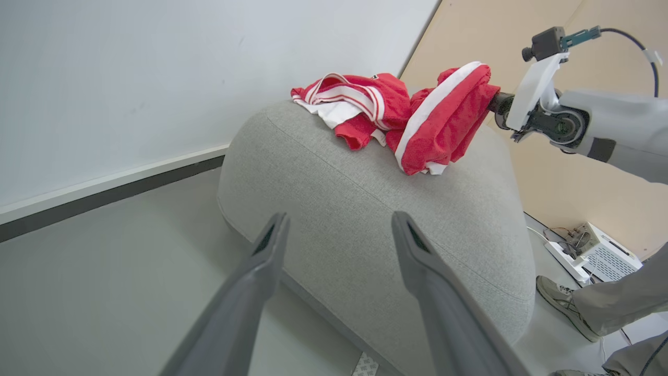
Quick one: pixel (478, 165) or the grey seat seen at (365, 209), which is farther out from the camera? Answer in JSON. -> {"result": "pixel (478, 165)"}
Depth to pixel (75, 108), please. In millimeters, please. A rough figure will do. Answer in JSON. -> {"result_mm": 384}
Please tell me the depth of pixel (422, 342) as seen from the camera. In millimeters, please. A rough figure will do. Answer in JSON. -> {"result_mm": 362}
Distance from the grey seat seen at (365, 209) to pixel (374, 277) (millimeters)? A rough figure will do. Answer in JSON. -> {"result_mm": 99}
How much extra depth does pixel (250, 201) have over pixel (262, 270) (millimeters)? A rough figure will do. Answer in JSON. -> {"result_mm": 351}
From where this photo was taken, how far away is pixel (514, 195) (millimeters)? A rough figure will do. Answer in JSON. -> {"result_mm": 491}
